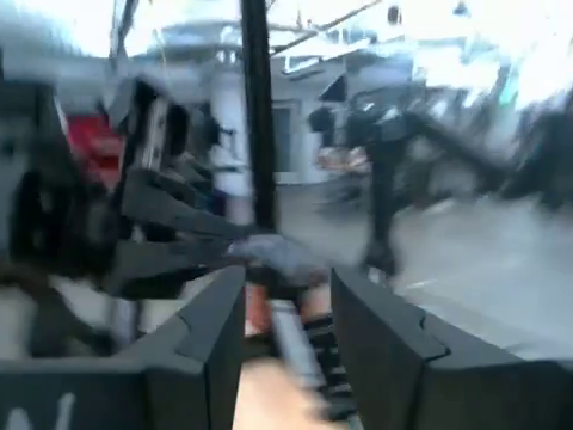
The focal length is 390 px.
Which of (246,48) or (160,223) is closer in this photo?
(160,223)

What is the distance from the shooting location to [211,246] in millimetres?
196

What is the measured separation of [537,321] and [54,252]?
9.728 feet

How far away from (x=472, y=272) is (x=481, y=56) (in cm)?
224.8

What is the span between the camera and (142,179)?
0.677 feet

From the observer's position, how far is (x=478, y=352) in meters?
0.063

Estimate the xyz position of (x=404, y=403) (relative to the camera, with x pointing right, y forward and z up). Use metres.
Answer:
(0.020, 0.067, -0.032)

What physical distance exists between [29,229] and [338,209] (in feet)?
17.659

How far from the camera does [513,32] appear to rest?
12.869 feet

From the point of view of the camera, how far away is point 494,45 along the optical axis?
13.194 feet

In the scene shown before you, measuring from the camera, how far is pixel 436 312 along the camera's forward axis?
272.4 centimetres

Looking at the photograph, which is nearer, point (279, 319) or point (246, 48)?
point (246, 48)

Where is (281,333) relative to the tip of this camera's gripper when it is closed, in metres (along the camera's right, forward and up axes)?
(-0.012, 0.572, -0.190)

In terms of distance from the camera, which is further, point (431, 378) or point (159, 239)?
point (159, 239)

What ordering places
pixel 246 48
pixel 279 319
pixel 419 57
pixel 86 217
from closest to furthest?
pixel 86 217
pixel 246 48
pixel 279 319
pixel 419 57

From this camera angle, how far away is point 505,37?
3.964 metres

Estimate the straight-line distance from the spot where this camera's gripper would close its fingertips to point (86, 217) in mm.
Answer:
146

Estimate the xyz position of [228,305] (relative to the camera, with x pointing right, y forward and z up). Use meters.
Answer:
(-0.012, 0.079, -0.019)

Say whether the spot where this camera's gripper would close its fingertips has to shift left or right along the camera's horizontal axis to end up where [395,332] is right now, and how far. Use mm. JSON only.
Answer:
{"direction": "right", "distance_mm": 18}

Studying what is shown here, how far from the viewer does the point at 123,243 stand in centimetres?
19.9

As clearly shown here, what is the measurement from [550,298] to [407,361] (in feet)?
11.295

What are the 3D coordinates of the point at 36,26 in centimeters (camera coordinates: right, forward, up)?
(-254.3, 371.3, 191.5)

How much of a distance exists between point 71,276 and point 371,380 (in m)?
0.182

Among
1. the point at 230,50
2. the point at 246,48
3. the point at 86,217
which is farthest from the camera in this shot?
the point at 230,50

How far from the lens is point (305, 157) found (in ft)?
18.165

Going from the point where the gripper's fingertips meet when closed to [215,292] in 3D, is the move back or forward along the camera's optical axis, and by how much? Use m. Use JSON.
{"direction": "back", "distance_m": 0.025}

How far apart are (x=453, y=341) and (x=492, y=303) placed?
123.47 inches
